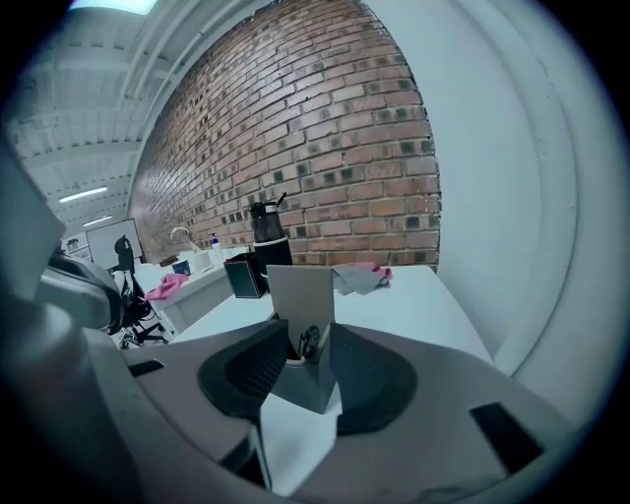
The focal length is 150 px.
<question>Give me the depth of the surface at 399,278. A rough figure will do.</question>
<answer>375 millimeters.</answer>
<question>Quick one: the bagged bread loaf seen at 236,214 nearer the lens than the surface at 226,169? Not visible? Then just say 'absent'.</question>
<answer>absent</answer>
